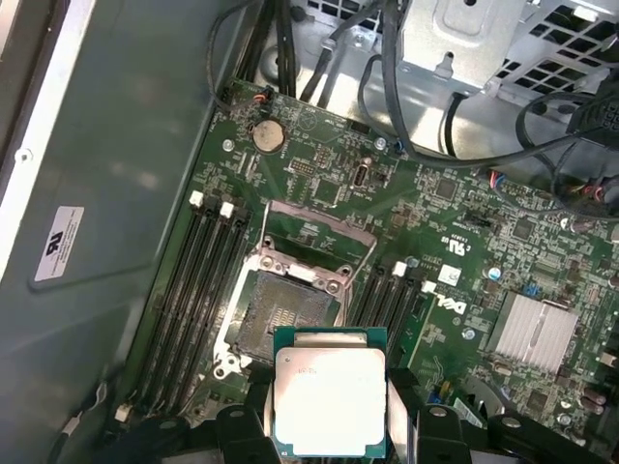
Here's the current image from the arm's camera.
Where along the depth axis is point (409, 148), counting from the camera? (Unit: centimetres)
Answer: Point (409, 148) sits about 23.0 centimetres away.
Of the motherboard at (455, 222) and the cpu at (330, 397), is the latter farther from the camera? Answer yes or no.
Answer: No.
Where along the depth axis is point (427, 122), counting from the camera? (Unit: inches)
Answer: Estimated at 10.6 inches.
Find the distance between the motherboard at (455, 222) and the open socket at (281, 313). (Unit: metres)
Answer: Estimated: 0.132 metres.
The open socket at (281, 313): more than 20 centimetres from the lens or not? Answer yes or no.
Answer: Yes.
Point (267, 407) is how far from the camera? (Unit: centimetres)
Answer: That's 12.4 centimetres.
